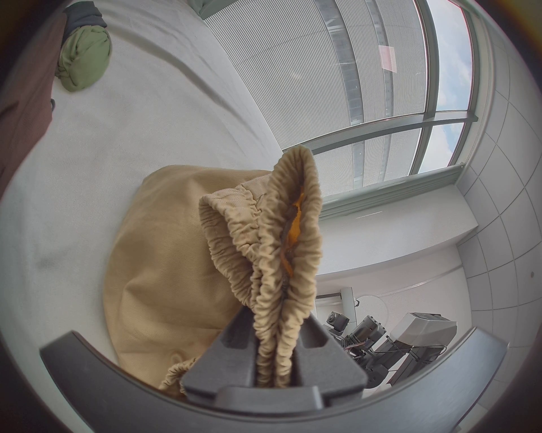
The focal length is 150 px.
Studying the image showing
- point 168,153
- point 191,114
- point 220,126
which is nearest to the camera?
point 168,153

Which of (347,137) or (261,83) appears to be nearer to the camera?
(261,83)

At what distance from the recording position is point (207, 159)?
0.298 metres

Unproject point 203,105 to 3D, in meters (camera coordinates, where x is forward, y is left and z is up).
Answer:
(0.309, 0.178, 0.296)

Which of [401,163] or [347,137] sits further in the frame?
[401,163]

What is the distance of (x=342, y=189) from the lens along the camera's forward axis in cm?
166.3

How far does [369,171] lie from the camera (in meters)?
1.418

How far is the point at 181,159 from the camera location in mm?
231

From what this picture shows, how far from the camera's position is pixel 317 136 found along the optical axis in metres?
1.228

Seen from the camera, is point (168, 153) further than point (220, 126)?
No

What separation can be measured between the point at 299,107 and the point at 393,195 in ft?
5.367

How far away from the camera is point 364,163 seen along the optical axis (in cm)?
133.7

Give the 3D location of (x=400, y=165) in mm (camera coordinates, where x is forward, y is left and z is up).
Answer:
(1309, -1534, 610)

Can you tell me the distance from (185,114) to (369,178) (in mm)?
1856

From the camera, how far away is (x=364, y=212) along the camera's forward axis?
1.840 meters

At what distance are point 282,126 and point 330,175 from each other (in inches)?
28.82

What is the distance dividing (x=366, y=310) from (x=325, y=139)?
2.517 metres

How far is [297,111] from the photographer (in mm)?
1027

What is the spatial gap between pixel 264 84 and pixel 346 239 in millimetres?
1931

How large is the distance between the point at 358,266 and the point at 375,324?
1.751 meters

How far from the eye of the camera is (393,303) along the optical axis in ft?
5.466

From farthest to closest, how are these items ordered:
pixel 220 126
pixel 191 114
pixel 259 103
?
pixel 259 103
pixel 220 126
pixel 191 114

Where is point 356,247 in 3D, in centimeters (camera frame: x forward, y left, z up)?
(173.8, -112.1, -40.8)
